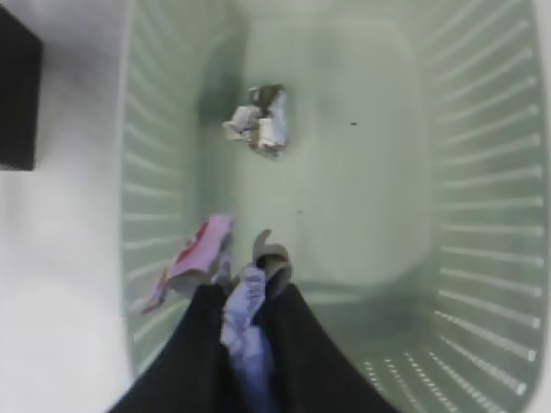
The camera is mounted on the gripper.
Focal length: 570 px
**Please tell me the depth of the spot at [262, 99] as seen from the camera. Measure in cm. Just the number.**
28.4

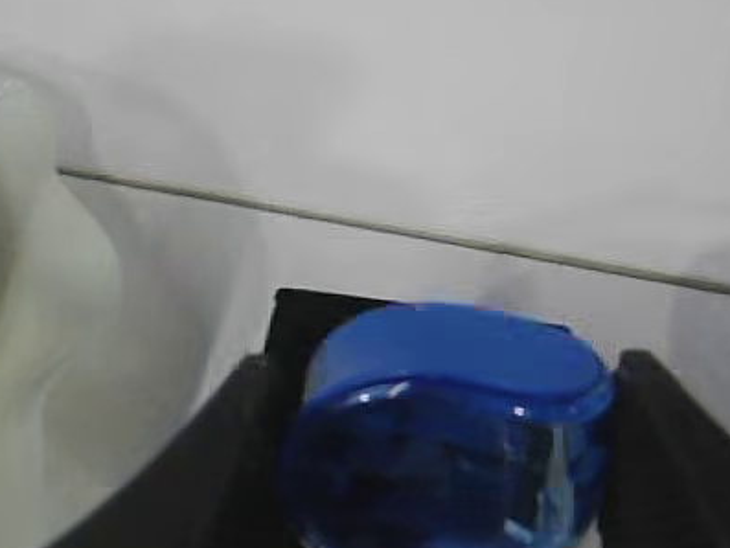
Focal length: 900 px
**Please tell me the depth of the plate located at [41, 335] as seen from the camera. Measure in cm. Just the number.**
32.5

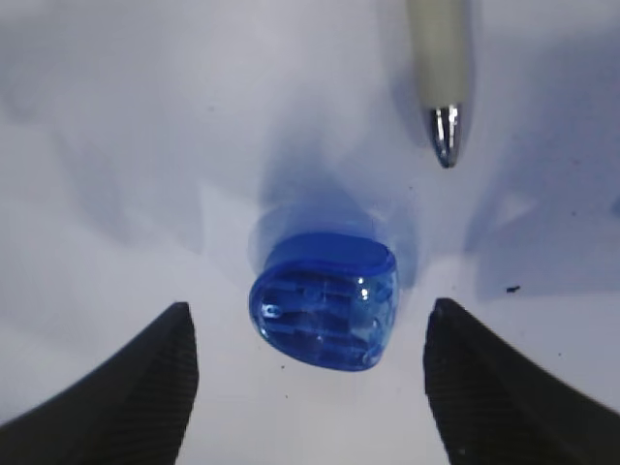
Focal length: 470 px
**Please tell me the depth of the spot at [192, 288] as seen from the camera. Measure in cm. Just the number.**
15.8

